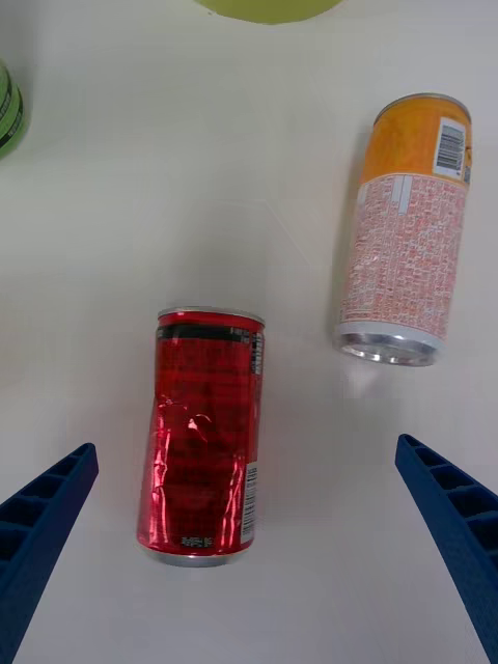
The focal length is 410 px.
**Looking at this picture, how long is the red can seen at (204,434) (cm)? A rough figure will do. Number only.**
10

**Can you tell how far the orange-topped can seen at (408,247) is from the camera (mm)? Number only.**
192

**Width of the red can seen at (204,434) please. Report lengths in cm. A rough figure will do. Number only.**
5

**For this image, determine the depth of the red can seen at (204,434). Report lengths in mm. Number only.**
165

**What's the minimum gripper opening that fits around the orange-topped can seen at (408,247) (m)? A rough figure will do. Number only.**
0.05

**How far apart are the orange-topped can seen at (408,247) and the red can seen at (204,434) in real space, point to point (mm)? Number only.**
127

